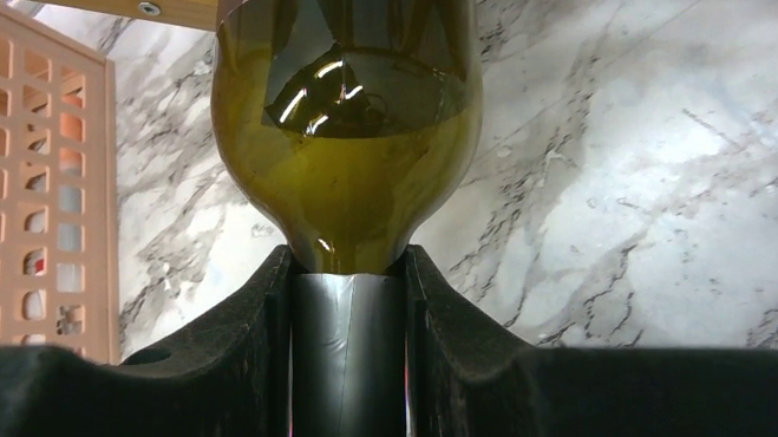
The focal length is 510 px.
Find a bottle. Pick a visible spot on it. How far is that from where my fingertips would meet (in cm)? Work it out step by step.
Where the fingertips would meet: at (355, 257), depth ≈ 14.9 cm
Bottle: at (347, 95), depth ≈ 11.3 cm
Ahead = object depth - fingertip depth = 11.3 - 14.9 = -3.6 cm
Right of the fingertips ≈ 0.0 cm
Down from the fingertips ≈ -4.0 cm
Total distance = sqrt(ahead^2 + right^2 + down^2) = sqrt((-3.6)^2 + 0.0^2 + (-4.0)^2) = 5.4 cm
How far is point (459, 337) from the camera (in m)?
0.083
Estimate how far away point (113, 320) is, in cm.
26.8
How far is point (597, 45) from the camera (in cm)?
20.3
